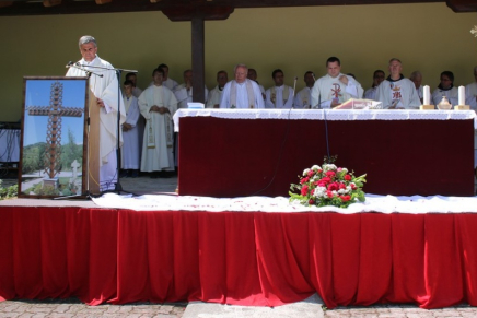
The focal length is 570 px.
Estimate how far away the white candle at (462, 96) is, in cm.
680.5
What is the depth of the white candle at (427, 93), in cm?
692.2
